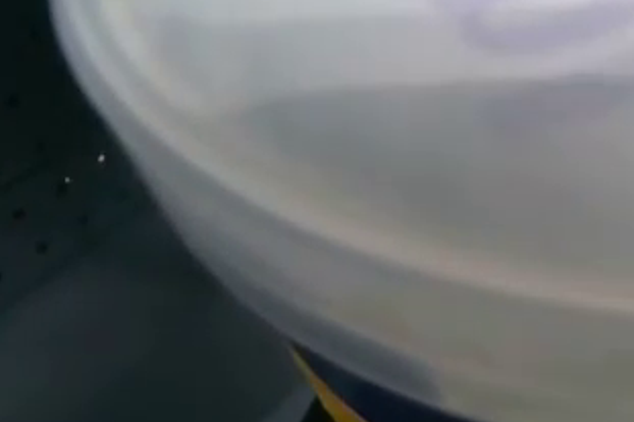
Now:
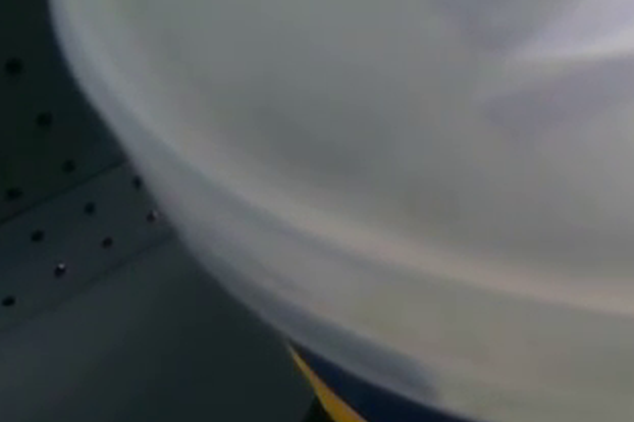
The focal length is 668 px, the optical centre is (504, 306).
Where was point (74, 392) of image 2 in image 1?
out of view
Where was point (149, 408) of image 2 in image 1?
out of view
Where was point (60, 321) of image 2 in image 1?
out of view
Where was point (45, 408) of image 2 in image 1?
out of view
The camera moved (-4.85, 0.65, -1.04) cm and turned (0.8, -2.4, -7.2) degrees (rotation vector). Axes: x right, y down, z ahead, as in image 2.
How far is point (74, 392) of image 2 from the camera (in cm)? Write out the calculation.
Same point in image 1: out of view, so can't triangulate
Depth by eye ≈ 30.2 cm
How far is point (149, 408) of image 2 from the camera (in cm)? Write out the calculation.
Same point in image 1: out of view, so can't triangulate
Depth by eye ≈ 30.7 cm
